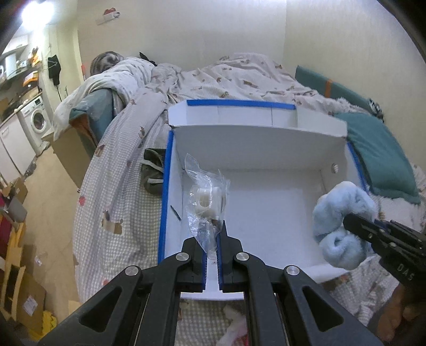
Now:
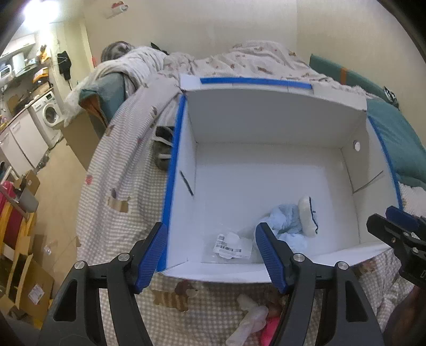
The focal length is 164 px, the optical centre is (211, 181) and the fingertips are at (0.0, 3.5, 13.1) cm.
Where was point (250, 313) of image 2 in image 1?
[234, 321]
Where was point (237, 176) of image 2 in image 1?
[221, 202]
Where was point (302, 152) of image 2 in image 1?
[281, 178]
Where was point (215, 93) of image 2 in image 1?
[201, 128]
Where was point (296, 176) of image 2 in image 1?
[275, 201]
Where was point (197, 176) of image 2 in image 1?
[184, 201]
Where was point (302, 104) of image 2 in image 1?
[283, 135]
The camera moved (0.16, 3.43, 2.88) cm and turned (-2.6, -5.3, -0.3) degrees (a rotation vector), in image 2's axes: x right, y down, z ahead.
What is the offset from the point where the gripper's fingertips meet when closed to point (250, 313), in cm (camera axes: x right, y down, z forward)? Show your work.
Same point in image 1: (234, 321)
Lens distortion: too large to triangulate
Depth by eye ~ 15.4 cm
Right of the camera ~ 4.9 cm
Down from the camera ~ 16.8 cm
Offset = (right, down, depth) - fingertips = (4.9, 16.8, 15.4) - (0.0, 3.5, 13.1) = (4.9, 13.3, 2.3) cm
Between the fingers? no
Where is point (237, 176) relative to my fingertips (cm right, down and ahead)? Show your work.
Same point in image 1: (221, 202)
Lens distortion: small
With the camera's turn undone = (221, 202) rotated by (2.6, 5.3, 0.3) degrees = (236, 195)
Shift in y = 195 - 176 = 19 px
Pixels from centre = 195 - 181 = 14 px
Depth = (focal length * move down - pixels from centre * move ahead) / shift = (164 * 3.43 - 14 * 2.88) / 19 = (562.52 - 40.32) / 19 = 522.2 / 19 = 27.5 cm
Right of the camera = (x - centre x) * depth / focal length = (237 - 211) * 27.5 / 164 = 4.4 cm
Down from the camera = (y - centre y) * depth / focal length = (176 - 181) * 27.5 / 164 = -0.8 cm
Offset = (right, down, depth) - fingertips = (4.4, -0.8, 27.5) - (0.0, 3.5, 13.1) = (4.4, -4.3, 14.4) cm
Between the fingers? no
